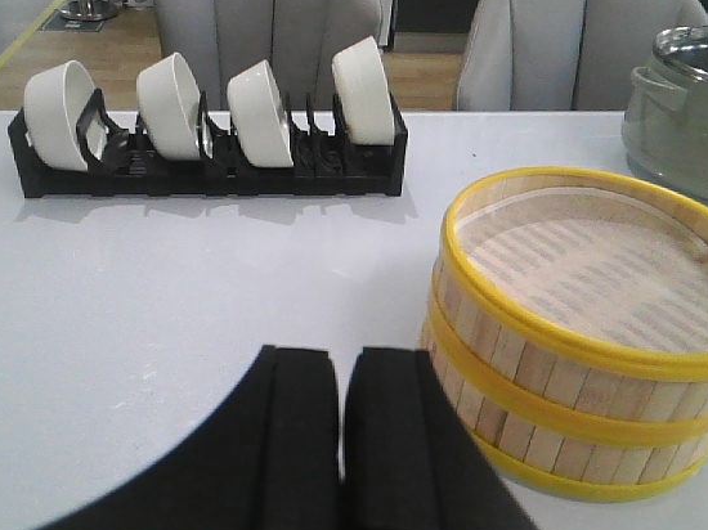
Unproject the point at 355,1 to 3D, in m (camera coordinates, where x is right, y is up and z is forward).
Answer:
(0.004, 0.561, 1.341)

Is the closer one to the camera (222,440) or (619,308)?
(222,440)

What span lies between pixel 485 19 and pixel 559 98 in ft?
0.642

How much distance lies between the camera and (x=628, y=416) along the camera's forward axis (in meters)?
0.370

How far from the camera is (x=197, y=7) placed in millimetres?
1369

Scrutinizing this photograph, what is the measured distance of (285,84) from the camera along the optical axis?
150.1 centimetres

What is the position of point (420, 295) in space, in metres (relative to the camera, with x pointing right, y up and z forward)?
(0.060, -0.027, 0.575)

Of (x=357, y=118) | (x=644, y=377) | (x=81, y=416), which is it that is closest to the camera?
(x=644, y=377)

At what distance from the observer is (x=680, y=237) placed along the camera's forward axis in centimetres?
48.7

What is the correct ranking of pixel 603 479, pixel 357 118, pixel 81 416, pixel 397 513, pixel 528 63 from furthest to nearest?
pixel 528 63 > pixel 357 118 > pixel 81 416 > pixel 603 479 > pixel 397 513

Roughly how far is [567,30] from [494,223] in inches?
28.03

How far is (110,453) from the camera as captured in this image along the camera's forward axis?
418 millimetres

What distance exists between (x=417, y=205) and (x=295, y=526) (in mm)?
640

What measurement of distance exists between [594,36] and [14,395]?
1002mm

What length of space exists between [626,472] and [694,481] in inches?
2.71

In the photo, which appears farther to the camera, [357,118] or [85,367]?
[357,118]

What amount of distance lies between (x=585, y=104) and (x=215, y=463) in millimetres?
1151

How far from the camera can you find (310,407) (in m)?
0.094

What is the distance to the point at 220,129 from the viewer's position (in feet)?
2.450

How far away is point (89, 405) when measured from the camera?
0.448 meters

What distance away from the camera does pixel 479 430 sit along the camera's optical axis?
1.409 feet

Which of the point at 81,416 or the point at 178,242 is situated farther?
the point at 178,242

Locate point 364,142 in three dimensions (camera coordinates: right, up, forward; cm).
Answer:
(1.2, 13.6, 69.3)
